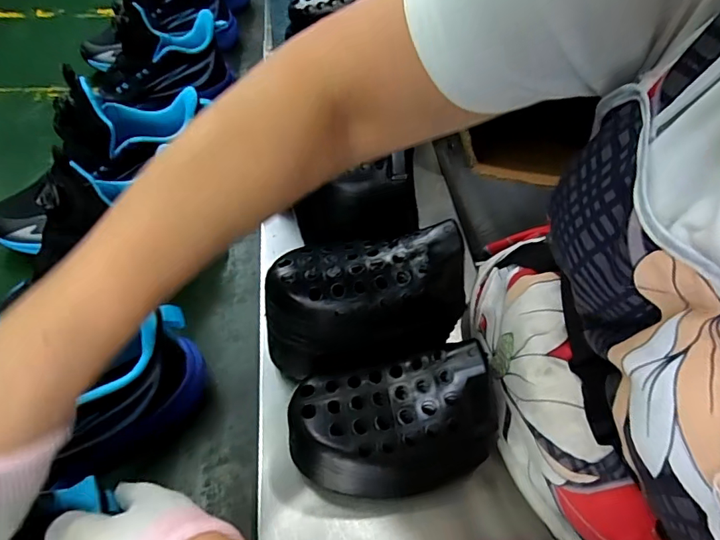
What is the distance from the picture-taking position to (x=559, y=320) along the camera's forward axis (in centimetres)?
32.6

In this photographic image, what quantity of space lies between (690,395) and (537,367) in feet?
0.44

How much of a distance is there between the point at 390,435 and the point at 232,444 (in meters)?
0.17

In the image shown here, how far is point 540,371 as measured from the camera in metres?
0.31

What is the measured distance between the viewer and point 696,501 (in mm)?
174

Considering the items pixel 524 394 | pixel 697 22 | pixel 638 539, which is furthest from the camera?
pixel 524 394

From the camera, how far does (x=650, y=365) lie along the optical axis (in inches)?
7.93

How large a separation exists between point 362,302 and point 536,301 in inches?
5.04

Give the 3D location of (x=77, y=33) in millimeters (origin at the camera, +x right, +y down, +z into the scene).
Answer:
(-576, -479, 996)

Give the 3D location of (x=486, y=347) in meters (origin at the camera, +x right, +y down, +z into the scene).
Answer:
(0.109, 0.068, 0.400)

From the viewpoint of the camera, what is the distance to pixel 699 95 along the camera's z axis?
0.617 ft

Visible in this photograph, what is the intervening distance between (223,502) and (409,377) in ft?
0.64

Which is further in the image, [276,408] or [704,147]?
[276,408]

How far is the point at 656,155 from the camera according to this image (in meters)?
0.20

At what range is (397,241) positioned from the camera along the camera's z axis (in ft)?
1.17

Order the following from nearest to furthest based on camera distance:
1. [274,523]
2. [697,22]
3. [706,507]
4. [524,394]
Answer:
[706,507] → [697,22] → [524,394] → [274,523]

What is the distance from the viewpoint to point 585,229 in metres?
0.23

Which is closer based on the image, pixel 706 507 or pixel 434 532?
pixel 706 507

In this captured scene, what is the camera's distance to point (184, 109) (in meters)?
0.58

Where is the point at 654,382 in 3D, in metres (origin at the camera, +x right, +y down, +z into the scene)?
(0.125, 0.048, 0.197)

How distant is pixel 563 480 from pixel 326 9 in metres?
0.57

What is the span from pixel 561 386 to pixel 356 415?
0.14 meters

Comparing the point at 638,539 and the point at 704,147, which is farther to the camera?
the point at 638,539
